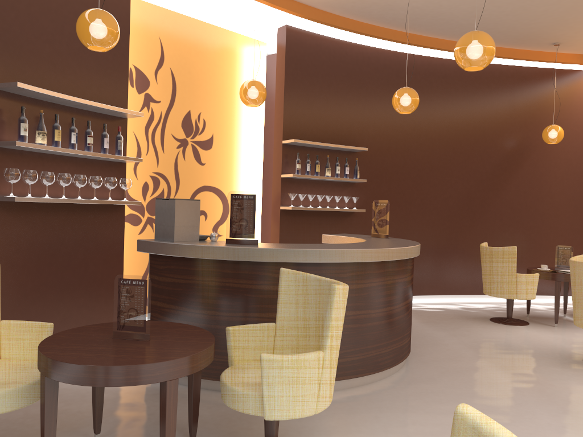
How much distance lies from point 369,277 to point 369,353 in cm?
60

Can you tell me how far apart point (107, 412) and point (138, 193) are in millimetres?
3197

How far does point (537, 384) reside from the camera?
4.19 m

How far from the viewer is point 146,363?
2259 millimetres

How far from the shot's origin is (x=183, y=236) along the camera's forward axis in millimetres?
4027

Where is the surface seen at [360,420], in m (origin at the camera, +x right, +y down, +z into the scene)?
(0.45, 1.34, 3.35)

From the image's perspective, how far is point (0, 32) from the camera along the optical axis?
3927 mm

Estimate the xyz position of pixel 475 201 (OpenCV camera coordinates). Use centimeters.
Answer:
(293, -27, 804)

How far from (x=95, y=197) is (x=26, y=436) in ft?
7.42

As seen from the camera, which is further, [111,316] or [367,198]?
[367,198]

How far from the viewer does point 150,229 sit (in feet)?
20.3

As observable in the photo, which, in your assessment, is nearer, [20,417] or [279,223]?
[20,417]

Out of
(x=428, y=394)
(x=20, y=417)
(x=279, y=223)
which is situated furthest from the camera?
(x=279, y=223)

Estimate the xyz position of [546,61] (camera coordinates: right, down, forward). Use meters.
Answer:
(4.03, -2.49, 8.00)

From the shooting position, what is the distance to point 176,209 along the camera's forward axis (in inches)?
156

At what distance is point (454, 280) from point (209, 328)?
5.30 m

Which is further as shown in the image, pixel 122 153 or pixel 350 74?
pixel 350 74

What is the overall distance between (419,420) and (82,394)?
2.38 m

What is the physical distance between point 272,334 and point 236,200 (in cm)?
122

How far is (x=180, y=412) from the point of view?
3.38 m

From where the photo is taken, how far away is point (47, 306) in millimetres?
4420

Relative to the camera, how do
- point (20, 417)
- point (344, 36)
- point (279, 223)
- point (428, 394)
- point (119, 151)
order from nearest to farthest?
point (20, 417) < point (428, 394) < point (119, 151) < point (279, 223) < point (344, 36)

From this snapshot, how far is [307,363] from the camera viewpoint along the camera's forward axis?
249 cm
